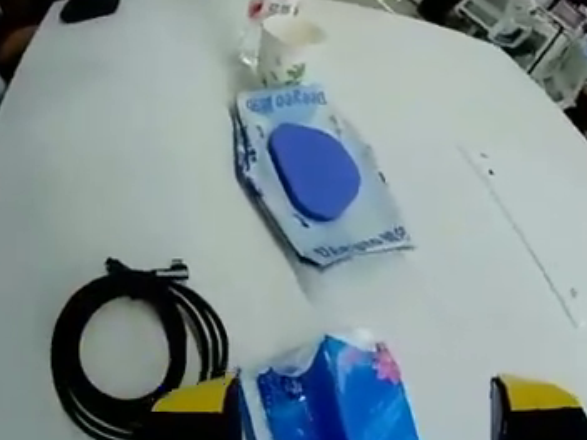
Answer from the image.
1. For this image, is the camera closer to the white table at column 492, row 305 or not, when compared with the blue tissue pack at column 337, row 439? True or false?
False
2. Depth reading at the paper cup at column 290, row 50, in millimetres? Just the number.
331
3. Judging from the image, how far is the blue disc at column 309, row 175 from the blue tissue pack at column 337, row 439, in millimetres? Just the number.
215
4. camera to the blue disc at column 309, row 175 distance pls
[millimetres] Just the number.
311
